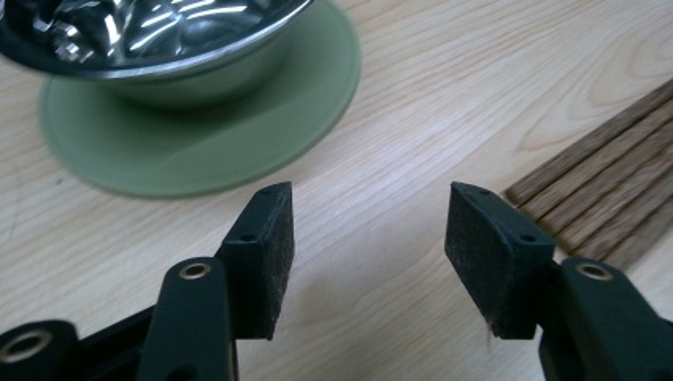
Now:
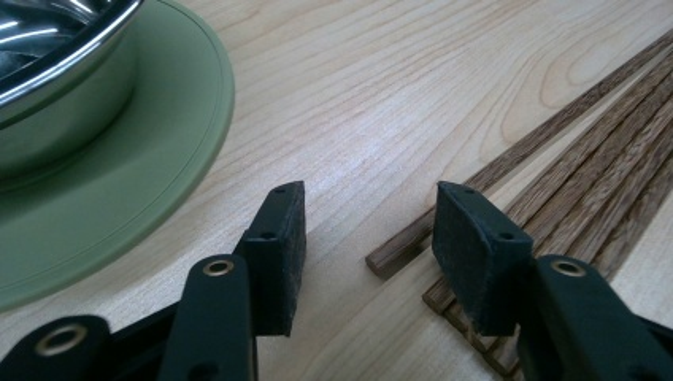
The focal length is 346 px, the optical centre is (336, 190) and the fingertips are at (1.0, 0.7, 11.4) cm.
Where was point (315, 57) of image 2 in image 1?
[425, 32]
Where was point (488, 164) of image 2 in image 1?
[579, 125]
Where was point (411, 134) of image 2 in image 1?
[508, 94]
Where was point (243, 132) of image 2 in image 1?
[369, 86]
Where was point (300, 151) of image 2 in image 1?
[415, 103]
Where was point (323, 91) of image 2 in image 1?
[433, 58]
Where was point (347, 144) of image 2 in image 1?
[452, 101]
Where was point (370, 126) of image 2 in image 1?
[472, 87]
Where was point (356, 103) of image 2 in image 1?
[460, 69]
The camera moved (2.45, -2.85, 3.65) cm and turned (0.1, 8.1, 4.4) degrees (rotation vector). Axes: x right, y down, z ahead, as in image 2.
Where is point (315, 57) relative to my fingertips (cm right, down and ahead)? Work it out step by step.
Same point in image 1: (425, 32)
Lens distortion: small
Corrected for the turn = (425, 32) rotated by (-0.1, -8.1, -4.4) degrees = (362, 32)
Disparity in x = 362 - 315 = 47 px
Pixels from centre = 362 - 336 = 26 px
Depth = (focal length × move right - pixels from centre × move ahead) / disparity = (346 × 2.45 - 26 × 3.65) / 47 = (847.7 - 94.9) / 47 = 752.8 / 47 = 16.0 cm
Right of the camera = (x - centre x) × depth / focal length = (315 - 336) × 16.0 / 346 = -1.0 cm
Down from the camera = (y - centre y) × depth / focal length = (57 - 190) × 16.0 / 346 = -6.2 cm
From the fingertips = (right, down, depth) - fingertips = (-1.0, -6.2, 16.0) - (1.0, 0.7, 11.4) = (-2.0, -6.9, 4.6) cm
Would closing now pinch that exact spot? no
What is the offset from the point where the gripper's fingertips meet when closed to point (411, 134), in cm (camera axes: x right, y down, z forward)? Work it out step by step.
Same point in image 1: (508, 94)
Lens distortion: small
Corrected for the turn = (508, 94) rotated by (-0.1, -8.1, -4.4) degrees = (443, 90)
Disparity in y = 90 - 134 = -44 px
Pixels from centre = 90 - 190 = -100 px
Depth = (focal length × move down - pixels from centre × move ahead) / disparity = (346 × (-2.85) - (-100) × 3.65) / (-44) = (-986.1 - (-365)) / (-44) = -621.1 / (-44) = 14.1 cm
Right of the camera = (x - centre x) × depth / focal length = (411 - 336) × 14.1 / 346 = 3.1 cm
Down from the camera = (y - centre y) × depth / focal length = (134 - 190) × 14.1 / 346 = -2.3 cm
From the fingertips = (right, down, depth) - fingertips = (3.1, -2.3, 14.1) - (1.0, 0.7, 11.4) = (2.1, -3.0, 2.7) cm
Would closing now pinch that exact spot? no
